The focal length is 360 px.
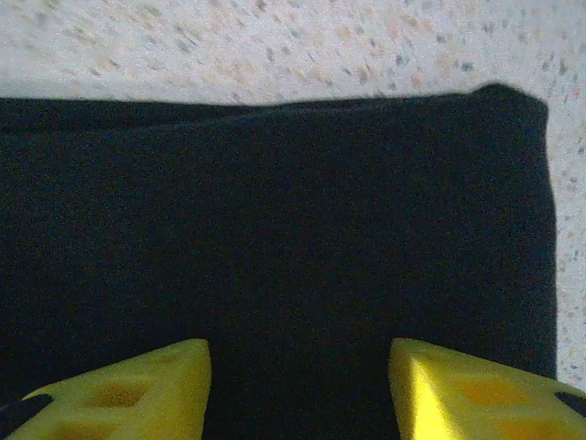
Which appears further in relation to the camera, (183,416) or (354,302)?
(354,302)

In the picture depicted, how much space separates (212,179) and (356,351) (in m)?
0.07

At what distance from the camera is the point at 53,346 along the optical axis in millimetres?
102

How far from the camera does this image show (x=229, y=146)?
0.10 metres

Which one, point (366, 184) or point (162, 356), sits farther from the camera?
point (366, 184)

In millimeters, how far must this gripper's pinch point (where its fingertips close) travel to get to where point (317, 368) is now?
15

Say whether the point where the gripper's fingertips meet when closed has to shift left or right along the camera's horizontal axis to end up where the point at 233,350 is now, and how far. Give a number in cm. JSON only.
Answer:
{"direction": "left", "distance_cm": 1.9}

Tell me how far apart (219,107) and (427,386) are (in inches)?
3.53

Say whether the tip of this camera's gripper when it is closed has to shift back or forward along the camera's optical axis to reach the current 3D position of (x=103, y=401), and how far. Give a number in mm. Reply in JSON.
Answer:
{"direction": "back", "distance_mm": 23}

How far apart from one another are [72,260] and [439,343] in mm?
110

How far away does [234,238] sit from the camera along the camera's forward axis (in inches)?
4.05

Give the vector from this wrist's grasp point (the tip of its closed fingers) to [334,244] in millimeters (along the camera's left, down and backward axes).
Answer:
(-10, -29, -11)

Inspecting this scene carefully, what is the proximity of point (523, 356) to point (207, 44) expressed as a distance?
0.14 m

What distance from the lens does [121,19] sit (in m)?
0.10

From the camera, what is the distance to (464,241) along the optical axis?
10.8cm

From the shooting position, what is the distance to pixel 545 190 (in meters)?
0.11

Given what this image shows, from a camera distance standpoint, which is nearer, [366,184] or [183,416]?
[183,416]

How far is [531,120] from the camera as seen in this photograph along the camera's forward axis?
4.33 inches

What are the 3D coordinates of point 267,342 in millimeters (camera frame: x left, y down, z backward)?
(8, 34, -103)

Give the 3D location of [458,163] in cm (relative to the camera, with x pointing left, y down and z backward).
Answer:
(-4.9, -1.8, -10.7)

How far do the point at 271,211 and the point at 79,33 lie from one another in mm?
75

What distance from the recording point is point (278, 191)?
0.10 meters

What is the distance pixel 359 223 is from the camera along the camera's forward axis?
0.10 meters

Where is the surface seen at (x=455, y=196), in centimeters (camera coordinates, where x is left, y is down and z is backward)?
(-4.8, -0.8, -10.7)

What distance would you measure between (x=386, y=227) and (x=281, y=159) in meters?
0.04
